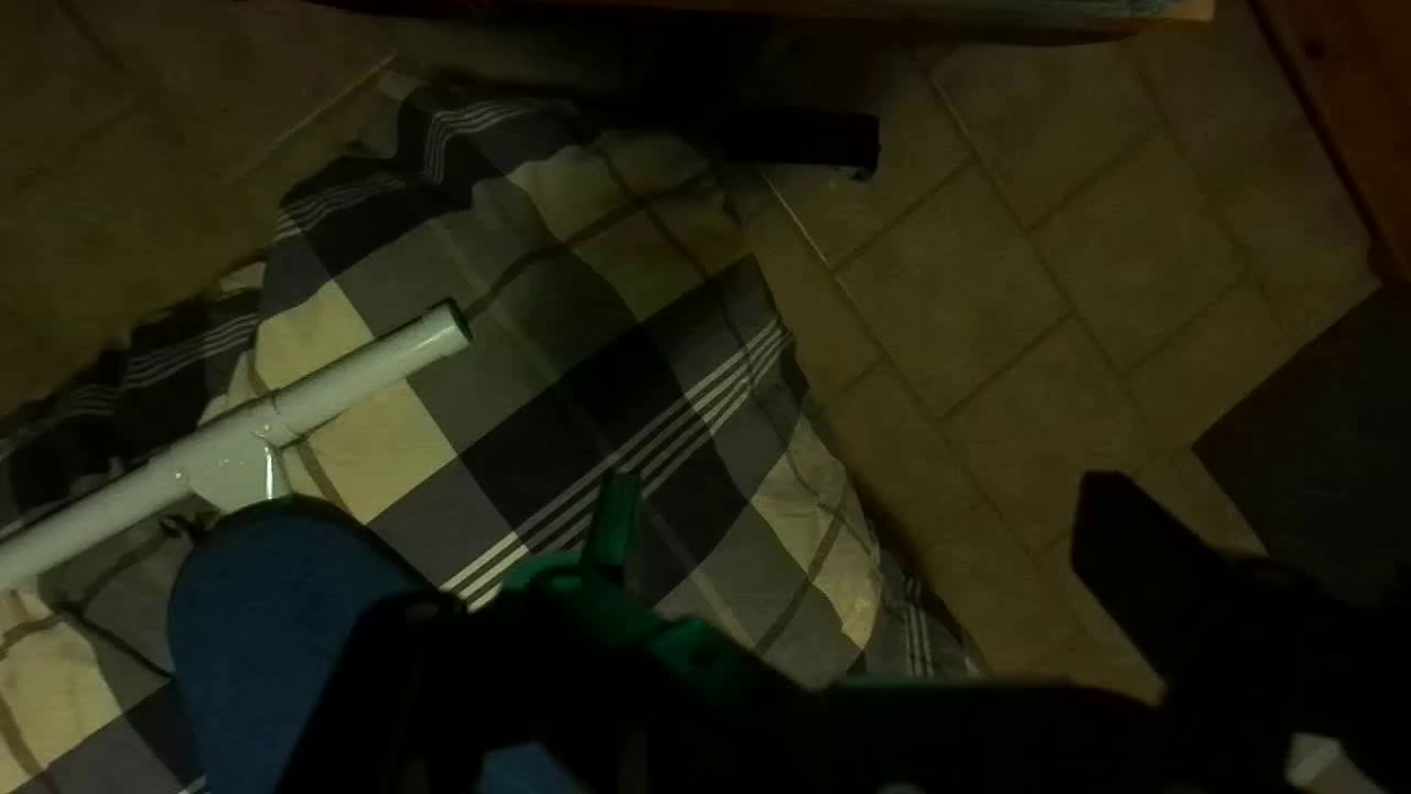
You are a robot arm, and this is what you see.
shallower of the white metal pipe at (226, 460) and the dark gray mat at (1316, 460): The white metal pipe
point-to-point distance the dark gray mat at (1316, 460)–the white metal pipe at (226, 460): 169.4cm
